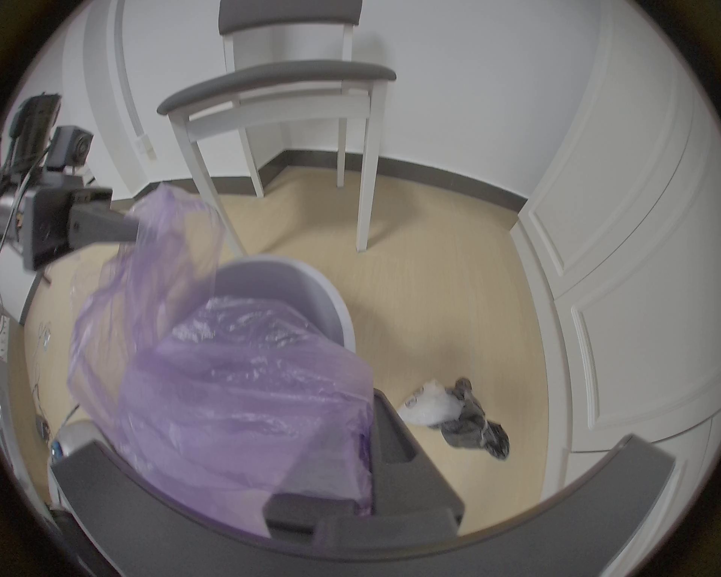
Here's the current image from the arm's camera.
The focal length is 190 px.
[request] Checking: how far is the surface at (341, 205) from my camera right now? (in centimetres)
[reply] I'd estimate 67.7 centimetres.
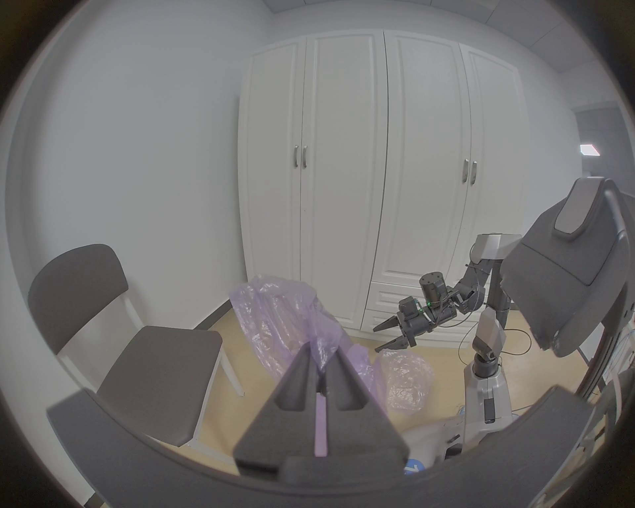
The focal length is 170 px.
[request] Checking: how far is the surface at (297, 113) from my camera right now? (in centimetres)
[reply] I'd estimate 69.3 centimetres.
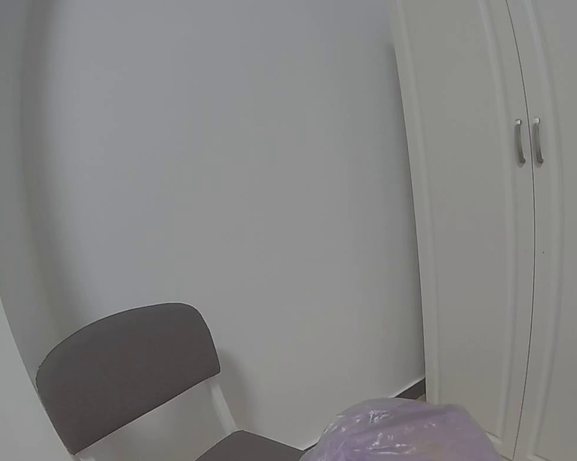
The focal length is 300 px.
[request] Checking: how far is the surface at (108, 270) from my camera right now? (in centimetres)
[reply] I'd estimate 76.6 centimetres.
